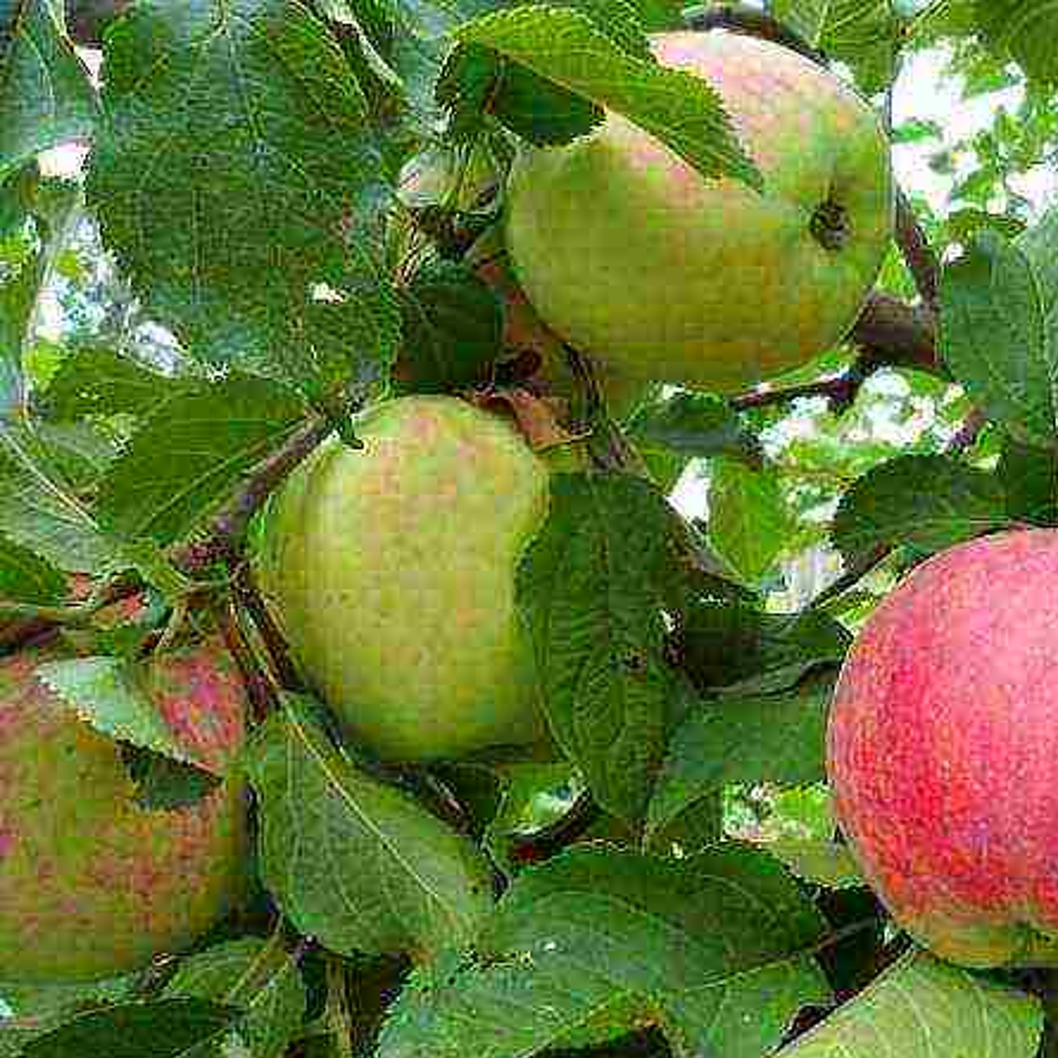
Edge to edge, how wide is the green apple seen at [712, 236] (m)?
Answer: 0.069 m
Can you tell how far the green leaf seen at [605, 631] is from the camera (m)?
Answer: 0.465 m
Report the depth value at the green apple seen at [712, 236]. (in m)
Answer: 0.442 m
